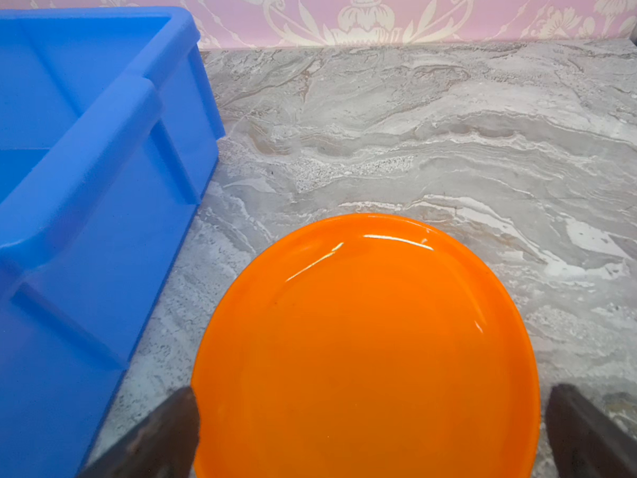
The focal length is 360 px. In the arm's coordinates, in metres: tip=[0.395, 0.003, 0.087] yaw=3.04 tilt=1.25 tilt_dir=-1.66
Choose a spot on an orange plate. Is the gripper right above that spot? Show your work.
Orange plate: at (366, 374)
Going straight down, the gripper lands at: (373, 465)
Gap right in the picture ~ -0.003 m
Gap up in the picture ~ 0.033 m
Picture right, in the arm's axes = (cos(yaw), sin(yaw)) = (cos(3.04), sin(3.04)) = (-0.995, 0.101)
Picture up, in the arm's axes = (-sin(yaw), cos(yaw)) = (-0.101, -0.995)
Move = gap right * picture right + gap up * picture up = -0.003 * (-0.995, 0.101) + 0.033 * (-0.101, -0.995) = (0.000, -0.033) m
Goal = tip + move = (0.395, 0.003) + (0.000, -0.033) = (0.395, -0.030) m
Distance to move = sqrt(0.000**2 + (-0.033)**2) = 0.033 m
Lined up (within 0.02 m)? 0.033 >= 0.02, so no
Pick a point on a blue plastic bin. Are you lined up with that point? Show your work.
Blue plastic bin: at (42, 127)
Going straight down, the gripper lands at: (373, 465)
Gap right in the picture ~ -0.246 m
Gap up in the picture ~ 0.197 m
Picture right, in the arm's axes = (cos(yaw), sin(yaw)) = (cos(3.04), sin(3.04)) = (-0.995, 0.101)
Picture up, in the arm's axes = (-sin(yaw), cos(yaw)) = (-0.101, -0.995)
Move = gap right * picture right + gap up * picture up = -0.246 * (-0.995, 0.101) + 0.197 * (-0.101, -0.995) = (0.225, -0.221) m
Goal = tip + move = (0.395, 0.003) + (0.225, -0.221) = (0.620, -0.218) m
Distance to move = sqrt(0.225**2 + (-0.221)**2) = 0.315 m
Lined up (within 0.02 m)? 0.315 >= 0.02, so no
